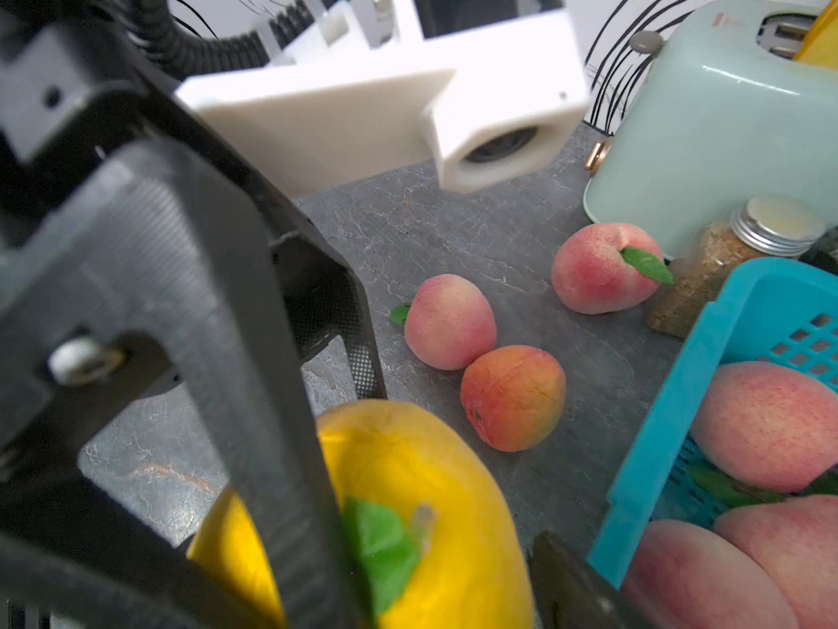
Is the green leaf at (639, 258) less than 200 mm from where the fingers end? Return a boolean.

false

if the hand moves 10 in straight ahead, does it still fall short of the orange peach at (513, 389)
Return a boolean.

false

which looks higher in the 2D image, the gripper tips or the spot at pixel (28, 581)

the gripper tips

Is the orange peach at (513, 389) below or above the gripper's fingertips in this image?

above

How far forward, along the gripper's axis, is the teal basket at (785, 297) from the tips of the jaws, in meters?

approximately 0.142 m

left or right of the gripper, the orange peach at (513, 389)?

right

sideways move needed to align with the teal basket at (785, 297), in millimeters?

right: 260 mm

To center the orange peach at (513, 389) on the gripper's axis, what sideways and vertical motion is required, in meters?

right: 0.092 m / down: 0.058 m

